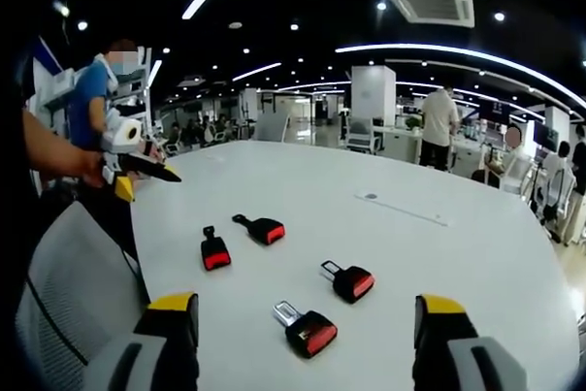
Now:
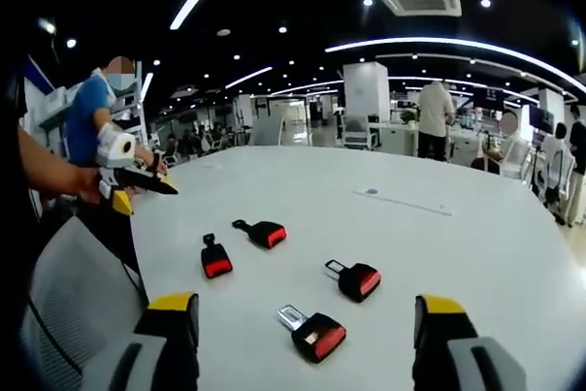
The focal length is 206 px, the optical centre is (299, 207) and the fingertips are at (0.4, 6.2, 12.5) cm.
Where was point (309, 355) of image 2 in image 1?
[302, 351]
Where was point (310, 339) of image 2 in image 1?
[303, 335]
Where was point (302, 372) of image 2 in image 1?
[294, 367]
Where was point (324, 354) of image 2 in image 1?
[316, 350]
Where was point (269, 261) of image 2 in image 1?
[267, 257]
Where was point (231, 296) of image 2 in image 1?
[229, 290]
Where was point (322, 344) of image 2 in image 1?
[314, 341]
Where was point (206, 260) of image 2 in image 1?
[205, 252]
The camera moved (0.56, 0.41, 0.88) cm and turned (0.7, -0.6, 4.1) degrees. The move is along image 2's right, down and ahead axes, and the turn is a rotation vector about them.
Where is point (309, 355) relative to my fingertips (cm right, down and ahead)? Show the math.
Same point in image 1: (302, 351)
Lens distortion: too large to triangulate
Estimated depth: about 18.4 cm
Right of the camera: about 1.2 cm
Down from the camera: about 16.4 cm
Offset = (right, down, depth) - fingertips = (1.2, 16.4, 18.4) - (0.4, 6.2, 12.5) = (0.8, 10.2, 5.9) cm
If I closed now, would that point be between the fingertips? no
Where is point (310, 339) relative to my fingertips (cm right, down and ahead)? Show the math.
Same point in image 1: (303, 335)
Lens distortion: too large to triangulate
Estimated depth: about 18.6 cm
Right of the camera: about 1.2 cm
Down from the camera: about 14.0 cm
Offset = (right, down, depth) - fingertips = (1.2, 14.0, 18.6) - (0.4, 6.2, 12.5) = (0.8, 7.8, 6.1) cm
If I closed now, would that point be between the fingertips? no
